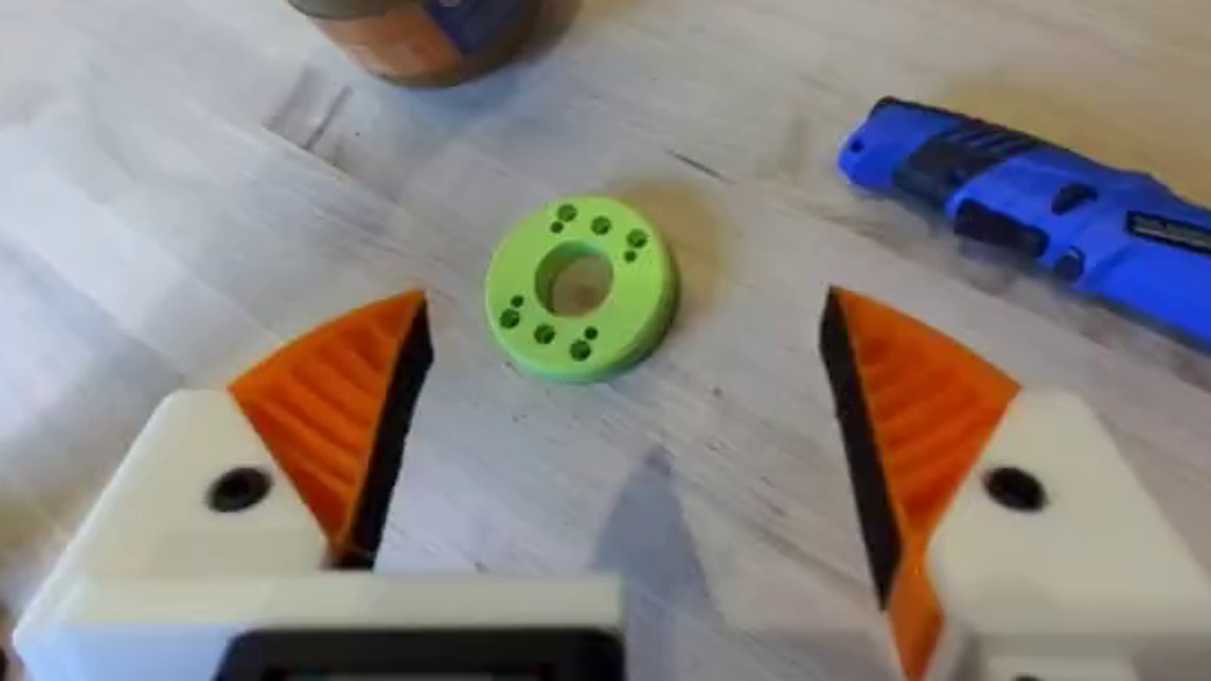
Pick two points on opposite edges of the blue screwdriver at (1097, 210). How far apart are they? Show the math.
Real span ≈ 4.9 cm
Opposite edges: (1065, 287), (1116, 167)
Apparent span = √((1116 − 1065)² + (287 − 167)²) = 130 px
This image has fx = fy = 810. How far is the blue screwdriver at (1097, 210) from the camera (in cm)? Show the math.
Distance from the camera = focal length × real span ÷ apparent span = 810 × 4.9 ÷ 130 = 30.5 cm
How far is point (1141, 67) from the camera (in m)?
0.36
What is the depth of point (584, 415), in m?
0.37
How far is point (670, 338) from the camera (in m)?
0.37
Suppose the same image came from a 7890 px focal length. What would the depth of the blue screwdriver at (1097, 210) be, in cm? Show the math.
Distance from the camera = focal length × real span ÷ apparent span = 7890 × 4.9 ÷ 130 = 297.4 cm
